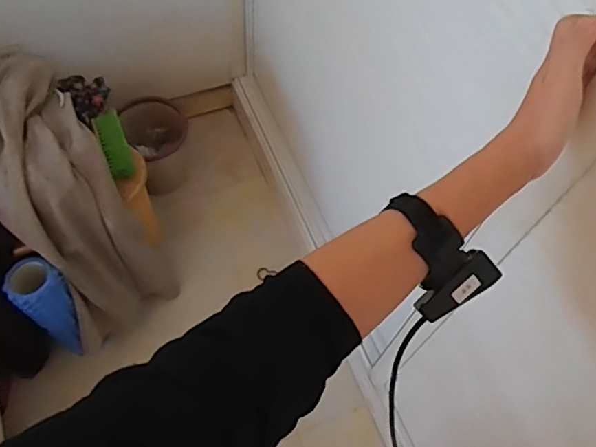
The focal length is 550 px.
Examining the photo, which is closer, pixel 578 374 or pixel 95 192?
pixel 578 374

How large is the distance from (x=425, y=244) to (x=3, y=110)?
3.171 feet

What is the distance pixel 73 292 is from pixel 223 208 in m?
0.564

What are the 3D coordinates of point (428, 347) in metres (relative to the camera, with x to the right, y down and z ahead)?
(0.234, 0.223, 0.987)

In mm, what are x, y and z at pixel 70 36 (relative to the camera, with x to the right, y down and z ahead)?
(-651, -534, 1540)

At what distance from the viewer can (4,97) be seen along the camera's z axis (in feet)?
3.526

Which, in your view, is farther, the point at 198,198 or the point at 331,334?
the point at 198,198

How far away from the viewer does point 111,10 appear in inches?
61.71

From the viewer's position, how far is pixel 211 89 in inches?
71.56

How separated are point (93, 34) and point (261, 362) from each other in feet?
4.918

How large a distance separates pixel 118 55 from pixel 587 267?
1494 millimetres

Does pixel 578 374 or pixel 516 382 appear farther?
pixel 516 382

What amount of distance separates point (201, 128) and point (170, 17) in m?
0.393

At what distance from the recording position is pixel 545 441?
0.765 meters

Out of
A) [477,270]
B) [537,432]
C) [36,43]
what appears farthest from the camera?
[36,43]

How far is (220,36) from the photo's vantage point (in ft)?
5.634

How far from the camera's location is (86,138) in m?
1.104

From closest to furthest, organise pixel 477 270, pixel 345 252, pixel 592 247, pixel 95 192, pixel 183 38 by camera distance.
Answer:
pixel 345 252 < pixel 477 270 < pixel 592 247 < pixel 95 192 < pixel 183 38

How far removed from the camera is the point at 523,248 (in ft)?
2.123

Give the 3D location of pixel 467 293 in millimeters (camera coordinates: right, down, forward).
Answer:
(134, 55, 435)

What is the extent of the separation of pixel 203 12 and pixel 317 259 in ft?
4.838

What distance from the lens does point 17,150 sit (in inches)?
40.98

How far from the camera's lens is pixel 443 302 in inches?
17.25
